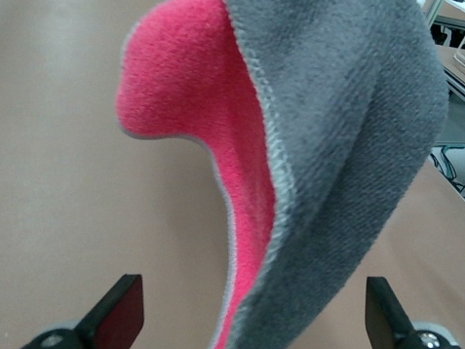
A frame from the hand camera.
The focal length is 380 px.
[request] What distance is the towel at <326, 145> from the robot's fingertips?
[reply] Right now, the towel at <326, 145> is 0.078 m from the gripper tips.
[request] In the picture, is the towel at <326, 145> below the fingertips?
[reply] No.
